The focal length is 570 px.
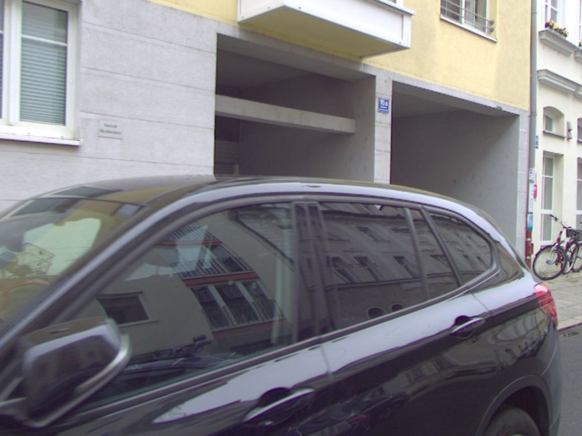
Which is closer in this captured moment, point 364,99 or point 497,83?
point 364,99

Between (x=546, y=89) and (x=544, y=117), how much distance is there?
0.60 metres

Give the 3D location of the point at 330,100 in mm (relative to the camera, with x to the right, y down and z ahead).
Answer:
(632, -1752, 8801)

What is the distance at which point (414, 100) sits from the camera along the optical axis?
1142cm

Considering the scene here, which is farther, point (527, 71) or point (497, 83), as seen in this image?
point (527, 71)

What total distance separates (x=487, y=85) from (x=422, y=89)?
1.68 metres

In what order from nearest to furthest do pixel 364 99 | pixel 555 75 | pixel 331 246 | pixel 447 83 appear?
pixel 331 246
pixel 364 99
pixel 447 83
pixel 555 75

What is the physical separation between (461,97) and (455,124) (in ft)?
7.24

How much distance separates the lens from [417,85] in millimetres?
9095

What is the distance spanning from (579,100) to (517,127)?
314 cm

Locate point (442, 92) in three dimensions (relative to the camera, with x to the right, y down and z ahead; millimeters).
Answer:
(2520, -1997, 9552)

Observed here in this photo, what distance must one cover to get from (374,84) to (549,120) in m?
6.92

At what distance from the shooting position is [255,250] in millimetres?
3349

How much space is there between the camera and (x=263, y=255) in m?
3.46

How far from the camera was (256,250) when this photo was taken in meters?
3.39

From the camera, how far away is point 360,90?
8.36 meters

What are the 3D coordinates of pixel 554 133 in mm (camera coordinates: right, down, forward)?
(5640, -1750, 12518)

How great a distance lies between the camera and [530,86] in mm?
11432

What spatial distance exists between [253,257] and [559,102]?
11.4m

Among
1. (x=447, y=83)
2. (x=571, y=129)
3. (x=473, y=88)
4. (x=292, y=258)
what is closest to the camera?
(x=292, y=258)

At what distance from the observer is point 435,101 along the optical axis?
11514 mm

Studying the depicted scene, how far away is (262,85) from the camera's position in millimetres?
9948

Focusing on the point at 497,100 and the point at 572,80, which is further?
the point at 572,80
